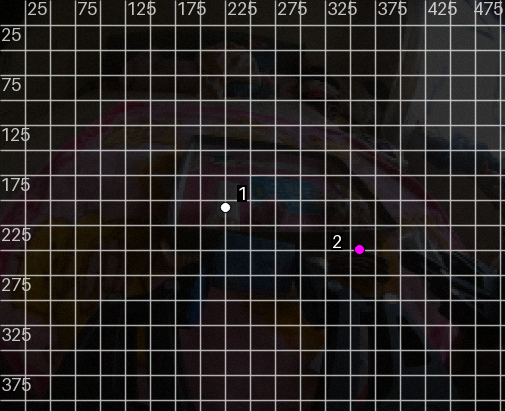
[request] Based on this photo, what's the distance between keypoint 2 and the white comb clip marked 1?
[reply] Somewhere around 0.186m.
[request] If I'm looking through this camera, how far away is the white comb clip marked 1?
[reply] The camera is 0.187m from the white comb clip marked 1.
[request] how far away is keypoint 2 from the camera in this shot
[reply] Around 0.228m.
